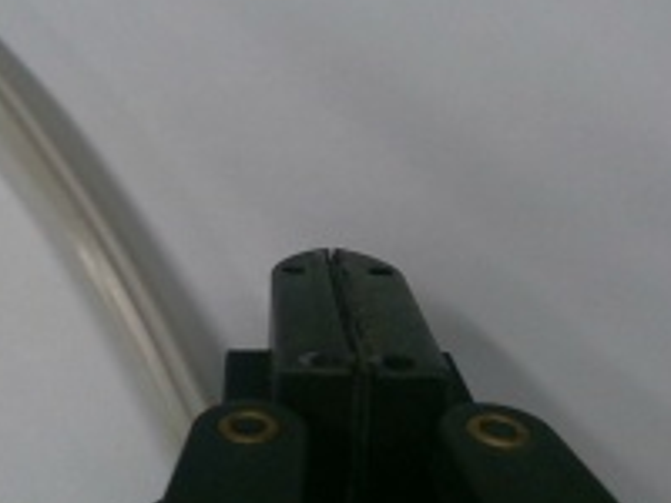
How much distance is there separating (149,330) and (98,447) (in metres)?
0.021

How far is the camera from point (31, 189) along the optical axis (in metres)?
0.134

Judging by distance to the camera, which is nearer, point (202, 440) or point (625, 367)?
point (202, 440)

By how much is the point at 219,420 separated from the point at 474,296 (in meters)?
0.072

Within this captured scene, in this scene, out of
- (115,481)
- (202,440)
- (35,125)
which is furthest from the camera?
(35,125)

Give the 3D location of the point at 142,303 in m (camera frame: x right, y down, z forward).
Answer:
(-0.034, 0.009, 0.125)

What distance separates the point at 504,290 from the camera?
0.436 feet

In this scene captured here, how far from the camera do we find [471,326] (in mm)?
130

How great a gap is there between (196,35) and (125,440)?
0.275ft

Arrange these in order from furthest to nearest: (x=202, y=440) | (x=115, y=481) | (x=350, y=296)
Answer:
(x=115, y=481) > (x=350, y=296) > (x=202, y=440)

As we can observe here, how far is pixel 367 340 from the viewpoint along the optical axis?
0.081 metres

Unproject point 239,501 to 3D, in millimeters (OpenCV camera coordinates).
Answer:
(-8, 21, 59)

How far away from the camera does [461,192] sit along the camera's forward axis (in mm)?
140

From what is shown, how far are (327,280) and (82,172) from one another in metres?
0.065

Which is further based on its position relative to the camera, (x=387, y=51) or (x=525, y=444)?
(x=387, y=51)

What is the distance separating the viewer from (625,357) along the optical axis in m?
0.130

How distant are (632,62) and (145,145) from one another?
99mm

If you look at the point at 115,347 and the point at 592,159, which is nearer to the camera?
the point at 115,347

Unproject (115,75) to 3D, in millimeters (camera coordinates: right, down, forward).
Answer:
(-45, -36, 146)

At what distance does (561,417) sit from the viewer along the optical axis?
0.409 feet

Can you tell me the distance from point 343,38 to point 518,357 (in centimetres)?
7.3

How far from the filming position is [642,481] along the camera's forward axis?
121 millimetres

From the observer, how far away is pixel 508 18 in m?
0.157
